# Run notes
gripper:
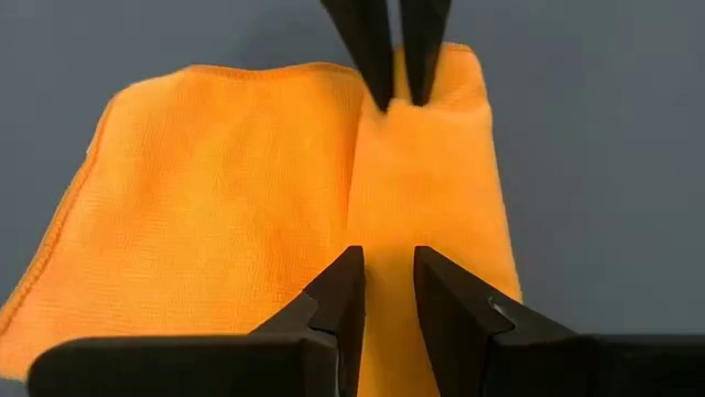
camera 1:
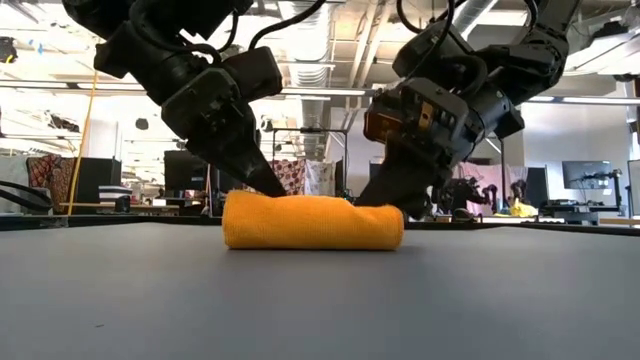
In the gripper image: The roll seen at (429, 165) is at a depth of 0.131 m.
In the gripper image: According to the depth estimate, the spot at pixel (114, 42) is 0.222 m from the camera.
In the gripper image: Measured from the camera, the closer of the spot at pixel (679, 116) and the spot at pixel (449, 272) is the spot at pixel (449, 272).
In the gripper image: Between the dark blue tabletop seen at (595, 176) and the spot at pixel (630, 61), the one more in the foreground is the dark blue tabletop seen at (595, 176).
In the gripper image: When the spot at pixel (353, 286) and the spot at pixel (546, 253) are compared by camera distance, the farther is the spot at pixel (546, 253).
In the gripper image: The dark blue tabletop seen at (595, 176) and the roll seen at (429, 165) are 0.112 m apart.
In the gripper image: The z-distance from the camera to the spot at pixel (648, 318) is 0.155 m.
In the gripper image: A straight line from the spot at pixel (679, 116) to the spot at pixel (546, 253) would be 0.125 m long.
